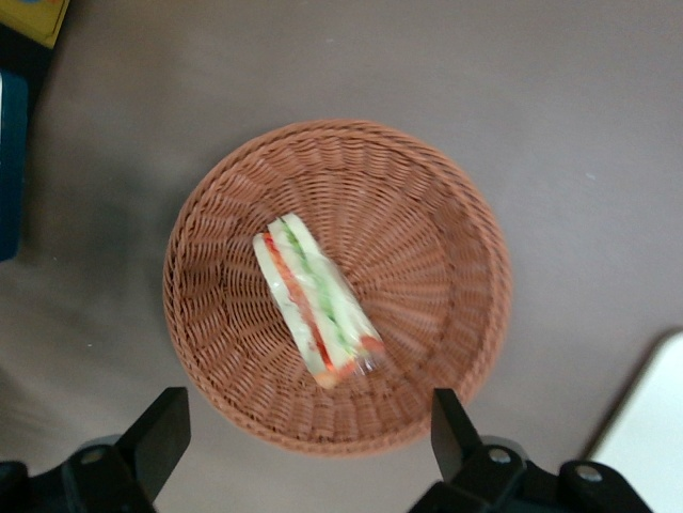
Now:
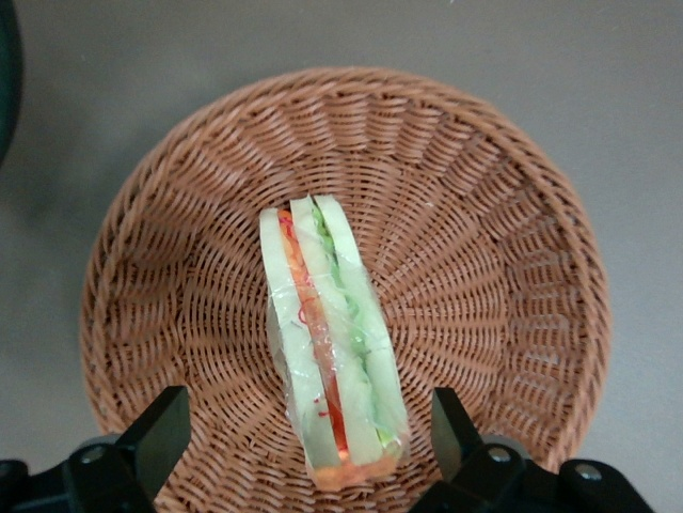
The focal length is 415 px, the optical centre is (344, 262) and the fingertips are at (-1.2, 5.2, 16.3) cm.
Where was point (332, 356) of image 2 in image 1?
[313, 316]
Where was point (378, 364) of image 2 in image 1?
[339, 313]
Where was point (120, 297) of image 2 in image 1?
[185, 295]
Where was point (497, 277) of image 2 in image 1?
[442, 255]
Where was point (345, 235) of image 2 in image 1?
[307, 238]
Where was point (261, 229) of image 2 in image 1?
[255, 248]
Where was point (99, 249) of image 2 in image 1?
[168, 269]
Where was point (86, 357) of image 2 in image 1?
[174, 335]
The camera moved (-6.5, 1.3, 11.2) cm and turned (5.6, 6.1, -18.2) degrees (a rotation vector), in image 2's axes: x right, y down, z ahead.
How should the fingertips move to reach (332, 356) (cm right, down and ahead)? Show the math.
Same point in image 1: (313, 316)
Lens distortion: small
Without the rotation = (313, 316) rotated by (-5.6, -6.1, 18.2) degrees = (245, 338)
Shift in x = 245 - 332 = -87 px
Pixels from centre = 245 - 344 = -99 px
Depth = (focal length · move right - pixels from centre · move ahead) / shift = (415 · (-6.5) - (-99) · 11.2) / (-87) = (-2697.5 - (-1108.8)) / (-87) = -1588.7 / (-87) = 18.3 cm
Right of the camera = (x - centre x) · depth / focal length = (332 - 344) · 18.3 / 415 = -0.5 cm
Down from the camera = (y - centre y) · depth / focal length = (356 - 262) · 18.3 / 415 = 4.1 cm
From the fingertips = (right, down, depth) - fingertips = (-0.5, 4.1, 18.3) - (-1.2, 5.2, 16.3) = (0.7, -1.1, 2.0) cm
Between the fingers? no
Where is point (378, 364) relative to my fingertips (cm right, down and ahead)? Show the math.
Same point in image 1: (339, 313)
Lens distortion: small
Without the rotation = (339, 313) rotated by (-5.6, -6.1, 18.2) degrees = (272, 343)
Shift in x = 272 - 378 = -106 px
Pixels from centre = 272 - 344 = -72 px
Depth = (focal length · move right - pixels from centre · move ahead) / shift = (415 · (-6.5) - (-72) · 11.2) / (-106) = (-2697.5 - (-806.4)) / (-106) = -1891.1 / (-106) = 17.8 cm
Right of the camera = (x - centre x) · depth / focal length = (378 - 344) · 17.8 / 415 = 1.5 cm
Down from the camera = (y - centre y) · depth / focal length = (364 - 262) · 17.8 / 415 = 4.4 cm
From the fingertips = (right, down, depth) - fingertips = (1.5, 4.4, 17.8) - (-1.2, 5.2, 16.3) = (2.7, -0.8, 1.5) cm
Between the fingers? no
